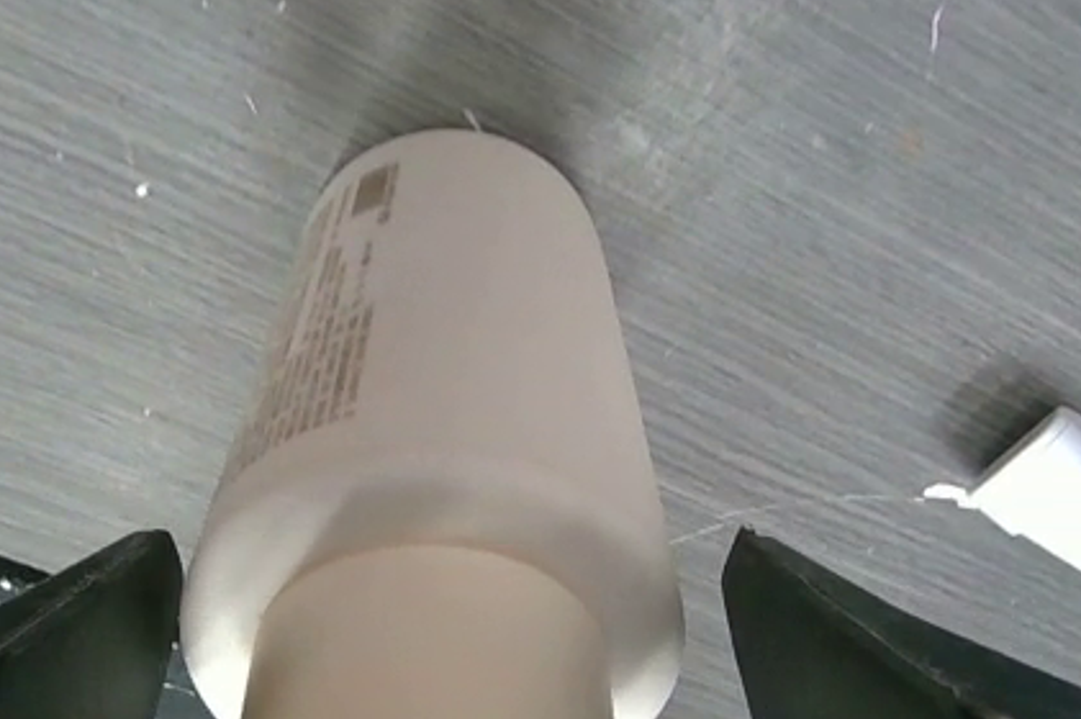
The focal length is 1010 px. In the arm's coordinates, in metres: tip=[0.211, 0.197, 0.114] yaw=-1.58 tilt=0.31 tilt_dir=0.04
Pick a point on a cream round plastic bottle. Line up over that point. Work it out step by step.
Cream round plastic bottle: pixel (430, 473)
Where the gripper would land: (461, 272)
Gap right in the image ~ -0.002 m
Gap up in the image ~ 0.024 m, ignoring height (the point only appears below the landing spot because of the viewpoint)
Image right, in the arm's axes = (cos(yaw), sin(yaw)) = (cos(-1.58), sin(-1.58)) = (-0.009, -1.000)
Image up, in the arm's axes = (-sin(yaw), cos(yaw)) = (1.000, -0.009)
Move = gap right * image right + gap up * image up = -0.002 * (-0.009, -1.000) + 0.024 * (1.000, -0.009) = (0.024, 0.002) m
Goal = tip + move = (0.211, 0.197) + (0.024, 0.002) = (0.235, 0.199) m
Length of the move = sqrt(0.024**2 + 0.002**2) = 0.024 m
Lined up before moving (within 0.02 m)? 0.024 >= 0.02, so no
